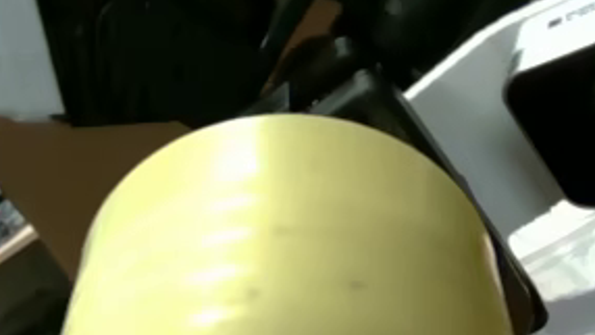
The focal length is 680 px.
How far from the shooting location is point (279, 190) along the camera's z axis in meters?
0.087

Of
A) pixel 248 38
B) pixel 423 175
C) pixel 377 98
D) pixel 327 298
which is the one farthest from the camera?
pixel 248 38

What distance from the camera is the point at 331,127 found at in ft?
0.317

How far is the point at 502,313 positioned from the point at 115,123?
16.7 cm

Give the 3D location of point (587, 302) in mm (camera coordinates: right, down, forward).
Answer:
(192, 90, 450)

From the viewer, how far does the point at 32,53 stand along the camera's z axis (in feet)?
0.733

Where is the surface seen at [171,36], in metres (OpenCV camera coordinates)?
(-0.040, -0.041, 0.214)

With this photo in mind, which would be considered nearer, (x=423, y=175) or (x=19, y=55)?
(x=423, y=175)

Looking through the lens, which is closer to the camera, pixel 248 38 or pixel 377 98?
pixel 377 98

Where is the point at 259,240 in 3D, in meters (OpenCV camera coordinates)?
(-0.005, 0.009, 0.081)

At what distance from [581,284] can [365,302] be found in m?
0.428

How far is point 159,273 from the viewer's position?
0.082 meters

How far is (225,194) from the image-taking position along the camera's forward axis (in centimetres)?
8.8

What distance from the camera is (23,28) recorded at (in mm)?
220

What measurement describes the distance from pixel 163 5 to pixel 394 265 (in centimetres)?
15.3

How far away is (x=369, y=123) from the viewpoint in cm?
14.9

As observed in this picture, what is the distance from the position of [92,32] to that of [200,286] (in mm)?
160

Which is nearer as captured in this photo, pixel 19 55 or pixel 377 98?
pixel 377 98

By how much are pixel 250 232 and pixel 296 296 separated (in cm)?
1.1

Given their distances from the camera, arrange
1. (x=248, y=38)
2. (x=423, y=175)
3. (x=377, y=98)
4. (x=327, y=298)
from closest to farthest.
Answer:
(x=327, y=298)
(x=423, y=175)
(x=377, y=98)
(x=248, y=38)

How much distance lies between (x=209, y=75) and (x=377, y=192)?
0.452 ft

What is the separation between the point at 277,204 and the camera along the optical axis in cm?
8.5

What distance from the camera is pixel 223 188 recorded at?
89 millimetres
